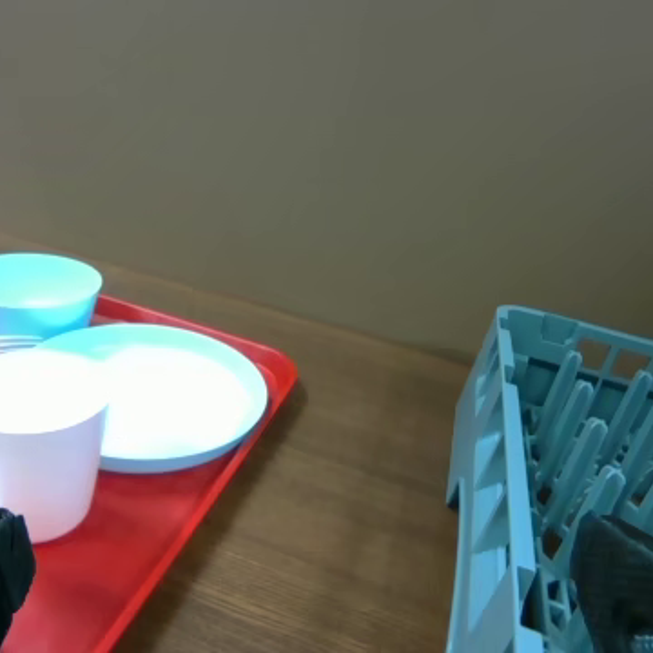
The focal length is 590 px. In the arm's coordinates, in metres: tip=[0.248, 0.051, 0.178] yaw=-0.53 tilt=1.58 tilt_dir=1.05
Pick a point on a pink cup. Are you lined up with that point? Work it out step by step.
Pink cup: pixel (28, 445)
Going straight down, the gripper lands: below the picture
Gap right in the picture ≈ -0.111 m
Gap up in the picture ≈ 0.152 m
Picture right, in the arm's axes = (cos(yaw), sin(yaw)) = (cos(-0.53), sin(-0.53)) = (0.863, -0.506)
Picture up, in the arm's axes = (-sin(yaw), cos(yaw)) = (0.506, 0.863)
Move = gap right · picture right + gap up · picture up = -0.111 · (0.863, -0.506) + 0.152 · (0.506, 0.863) = (-0.019, 0.187) m
New position = tip + move = (0.248, 0.051) + (-0.019, 0.187) = (0.229, 0.238) m
Length of the move = √((-0.019)² + 0.187²) = 0.188 m
Lined up (within 0.02 m)? 0.188 ≥ 0.02, so no
